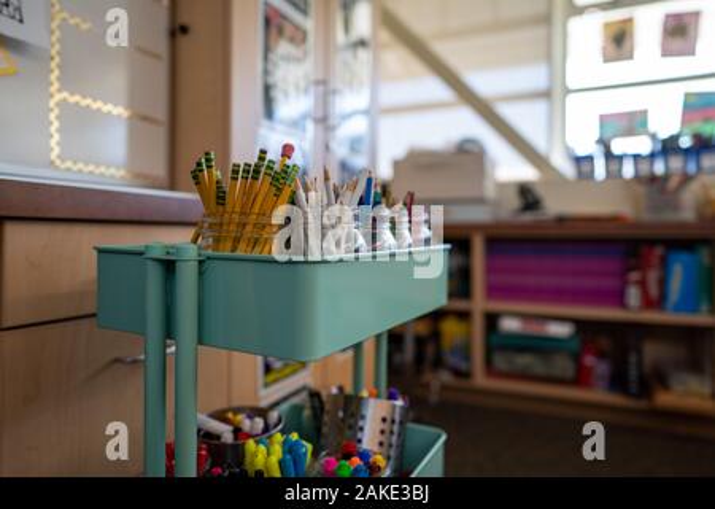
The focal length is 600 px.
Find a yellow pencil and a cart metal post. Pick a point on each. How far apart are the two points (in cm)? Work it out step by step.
Yellow pencil: at (275, 204), depth ≈ 73.3 cm
Cart metal post: at (154, 360), depth ≈ 73.0 cm
Difference across the image ≈ 24.0 cm
Depth difference = 73.3 - 73.0 = 0.3 cm
Total distance = √(difference across the image² + depth difference²) = √(24.0² + 0.3²) = 24.0 cm
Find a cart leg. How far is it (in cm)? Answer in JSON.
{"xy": [186, 358], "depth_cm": 69.9}
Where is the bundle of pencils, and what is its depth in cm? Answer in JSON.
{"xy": [243, 201], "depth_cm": 74.4}
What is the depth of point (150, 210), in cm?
103.6
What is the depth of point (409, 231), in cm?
88.2
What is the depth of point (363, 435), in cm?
105.0
